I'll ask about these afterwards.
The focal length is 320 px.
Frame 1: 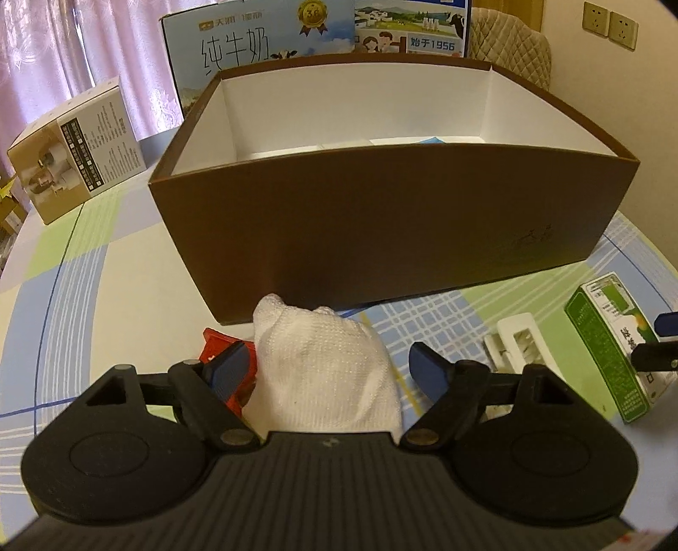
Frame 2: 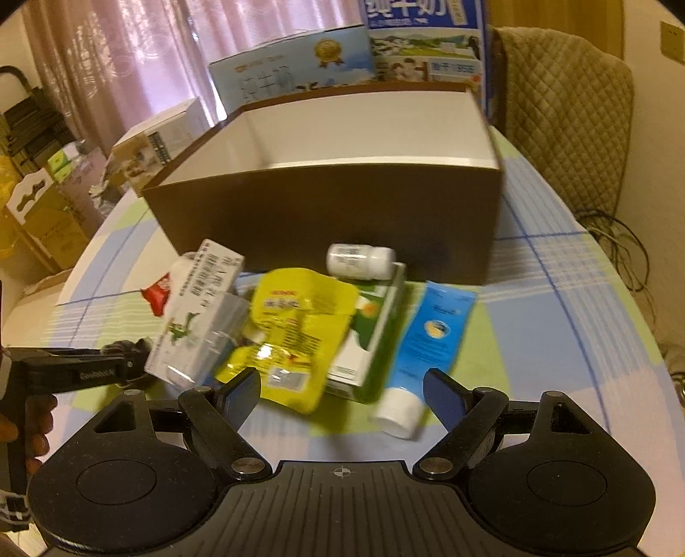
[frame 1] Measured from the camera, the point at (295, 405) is 14.6 cm away.
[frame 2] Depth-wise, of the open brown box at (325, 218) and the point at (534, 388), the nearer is the point at (534, 388).
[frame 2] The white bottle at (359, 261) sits 23.7 cm from the camera.
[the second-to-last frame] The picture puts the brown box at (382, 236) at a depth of 16.8 cm.
